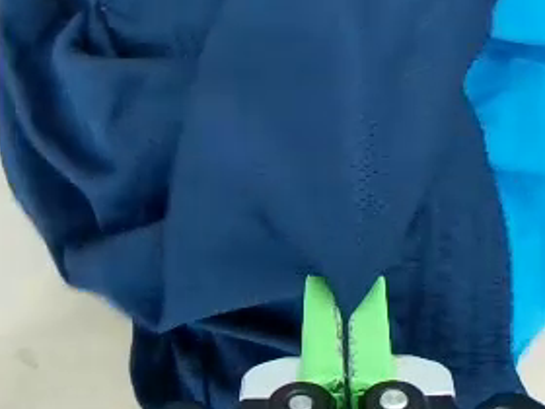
The spot at (534, 4) appears at a camera distance of 27.3 centimetres.
The camera is separated from the navy garment @ (331, 104) by 15.7 centimetres.
Between the spot at (30, 374) and the spot at (10, 6), the one closer to the camera is the spot at (10, 6).
Measured in 3D, the distance from the navy garment @ (331, 104) to the spot at (6, 65) is 12.4 centimetres.
The distance between the lens and the spot at (37, 372) is 34.7 centimetres.
How much farther the spot at (36, 100) is than the spot at (283, 20) from the camera: 5.0 centimetres.
